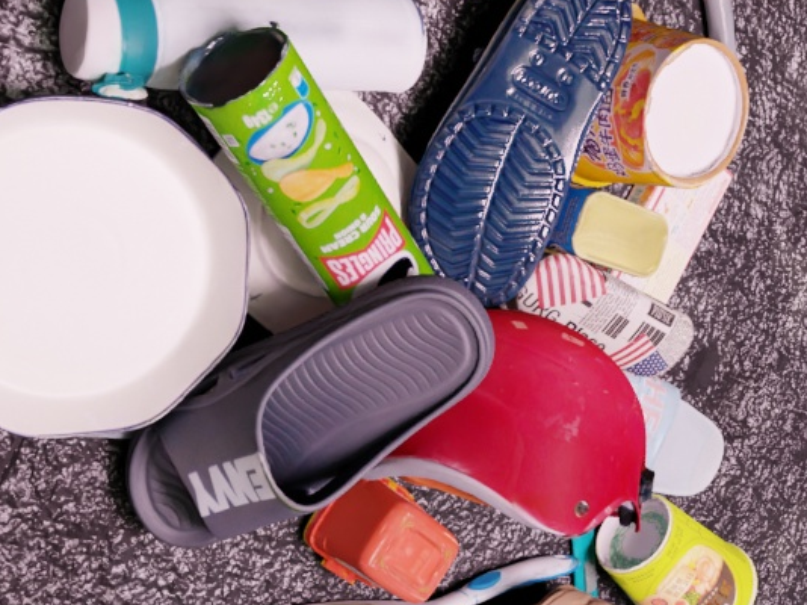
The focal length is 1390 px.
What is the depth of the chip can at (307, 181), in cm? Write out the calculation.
Edge pixels: (215, 37), (379, 283)
Actual size across the line of sight ≈ 18.3 cm
Size in pixels = √((379 - 215)² + (283 - 37)²) = 296 px
Depth = focal length × actual size / size in pixels = 1390 × 18.3 / 296 = 85.9 cm
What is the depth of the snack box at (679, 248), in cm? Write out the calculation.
Edge pixels: (667, 187), (667, 302)
Actual size across the line of sight ≈ 9.6 cm
Size in pixels = 302 - 187 = 115 px
Depth = focal length × actual size / size in pixels = 1390 × 9.6 / 115 = 116.0 cm
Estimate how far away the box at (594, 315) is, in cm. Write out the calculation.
Edge pixels: (531, 274), (683, 356)
Actual size across the line of sight ≈ 13.2 cm
Size in pixels = √((683 - 531)² + (356 - 274)²) = 173 px
Depth = focal length × actual size / size in pixels = 1390 × 13.2 / 173 = 106.1 cm
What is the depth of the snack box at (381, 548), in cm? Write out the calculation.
Edge pixels: (334, 500), (433, 593)
Actual size across the line of sight ≈ 10.1 cm
Size in pixels = √((433 - 334)² + (593 - 500)²) = 136 px
Depth = focal length × actual size / size in pixels = 1390 × 10.1 / 136 = 103.2 cm
